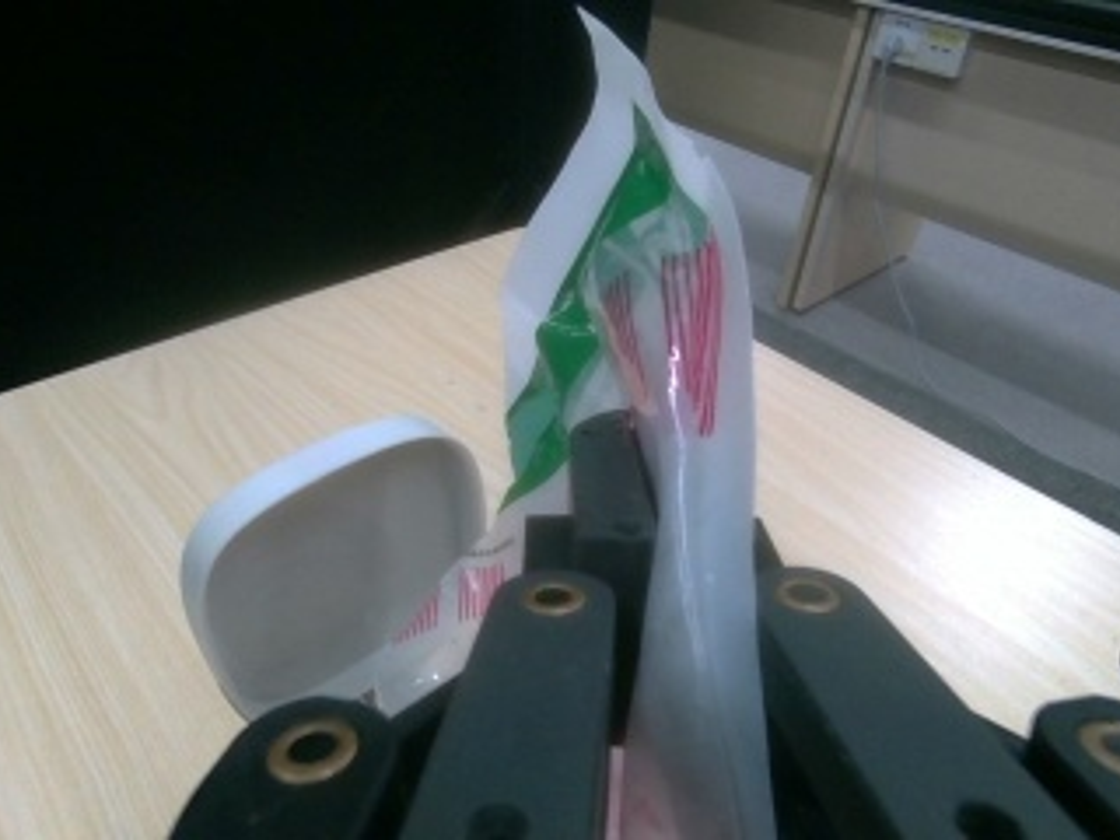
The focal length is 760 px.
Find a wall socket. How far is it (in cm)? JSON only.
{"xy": [925, 43], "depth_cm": 141.6}
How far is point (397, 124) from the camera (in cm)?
88.9
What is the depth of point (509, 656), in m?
0.065
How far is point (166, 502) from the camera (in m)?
0.389
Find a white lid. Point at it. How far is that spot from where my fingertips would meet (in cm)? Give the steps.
Where the fingertips would meet: at (621, 478), depth ≈ 11.2 cm
White lid: at (320, 554), depth ≈ 17.4 cm
Ahead = object depth - fingertip depth = 17.4 - 11.2 = 6.2 cm
Right of the fingertips ≈ -6.4 cm
Down from the fingertips ≈ 2.2 cm
Distance = √(ahead² + right² + down²) = √(6.2² + (-6.4)² + 2.2²) = 9.2 cm
